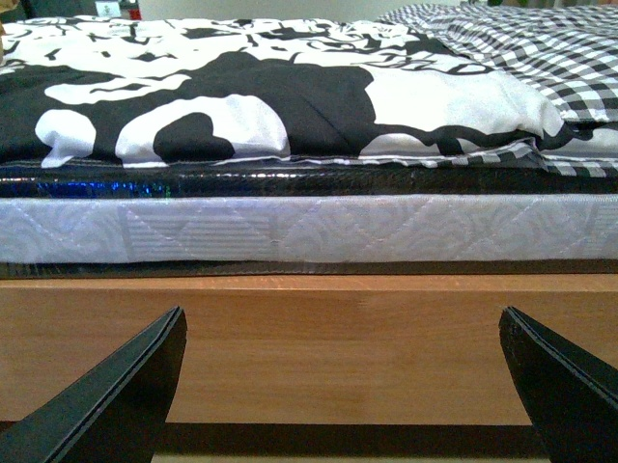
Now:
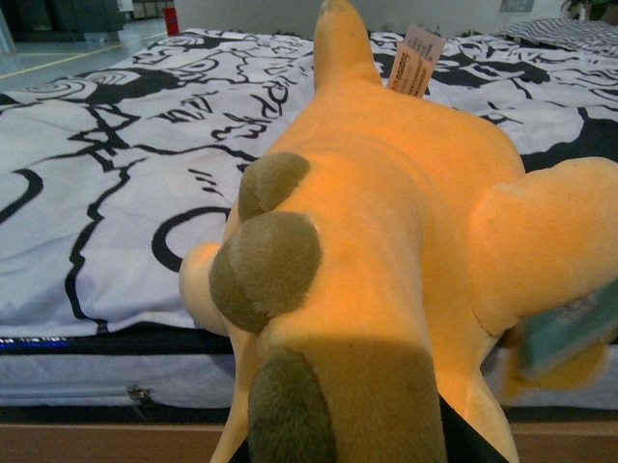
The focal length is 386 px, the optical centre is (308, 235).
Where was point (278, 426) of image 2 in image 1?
on the gripper
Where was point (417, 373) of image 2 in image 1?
on the gripper
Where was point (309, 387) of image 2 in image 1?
on the gripper
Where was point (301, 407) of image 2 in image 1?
on the gripper
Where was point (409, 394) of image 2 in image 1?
on the gripper
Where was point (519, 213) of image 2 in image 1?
out of view
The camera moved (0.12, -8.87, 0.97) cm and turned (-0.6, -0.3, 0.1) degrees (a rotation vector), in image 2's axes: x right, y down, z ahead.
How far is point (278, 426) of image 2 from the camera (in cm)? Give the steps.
Same point in image 1: it moves with the camera, so can't triangulate
Depth by eye ≈ 6.0 cm
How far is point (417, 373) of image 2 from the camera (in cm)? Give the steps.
Same point in image 1: it moves with the camera, so can't triangulate
Depth by eye ≈ 6.4 cm
